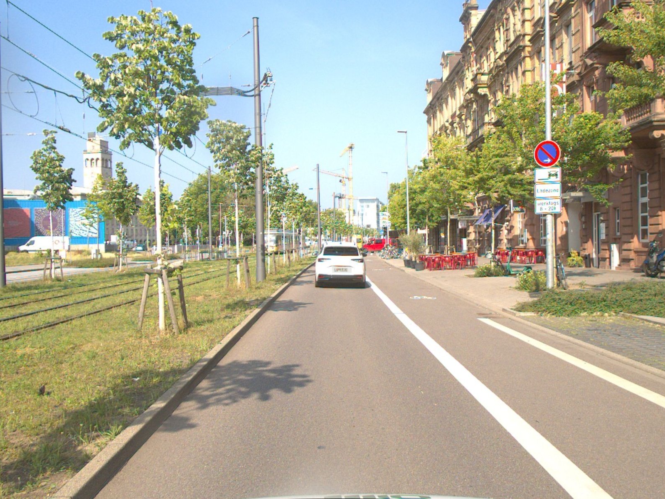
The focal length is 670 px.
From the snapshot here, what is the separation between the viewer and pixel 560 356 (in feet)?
30.9

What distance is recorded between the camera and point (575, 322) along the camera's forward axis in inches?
508

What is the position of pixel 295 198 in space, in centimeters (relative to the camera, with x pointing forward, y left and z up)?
(5060, 276, 369)

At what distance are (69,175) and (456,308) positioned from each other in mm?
21427

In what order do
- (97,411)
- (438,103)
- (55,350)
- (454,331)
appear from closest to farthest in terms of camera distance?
(97,411) < (55,350) < (454,331) < (438,103)

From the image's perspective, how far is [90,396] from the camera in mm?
6252

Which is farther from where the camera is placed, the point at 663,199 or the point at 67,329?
the point at 663,199

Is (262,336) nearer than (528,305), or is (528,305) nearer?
(262,336)

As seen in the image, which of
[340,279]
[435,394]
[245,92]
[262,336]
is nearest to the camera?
[435,394]

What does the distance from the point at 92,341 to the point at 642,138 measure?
2094cm

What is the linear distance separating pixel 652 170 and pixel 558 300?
1238 centimetres

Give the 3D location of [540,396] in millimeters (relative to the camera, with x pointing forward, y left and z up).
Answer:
(6884, -2141, -1437)

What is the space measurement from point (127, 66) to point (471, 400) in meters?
7.45

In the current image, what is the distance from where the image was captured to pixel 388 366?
8555 mm

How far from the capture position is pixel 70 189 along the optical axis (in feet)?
100

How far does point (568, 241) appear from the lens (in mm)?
34352

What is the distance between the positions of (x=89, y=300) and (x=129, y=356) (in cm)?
1162

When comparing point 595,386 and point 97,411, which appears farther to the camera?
point 595,386

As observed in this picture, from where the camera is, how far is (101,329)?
40.0 feet

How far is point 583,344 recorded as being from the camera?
417 inches

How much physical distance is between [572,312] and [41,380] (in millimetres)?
10742

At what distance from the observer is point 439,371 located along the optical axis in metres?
8.26

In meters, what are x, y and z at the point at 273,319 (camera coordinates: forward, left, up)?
(13.47, 1.17, -1.34)
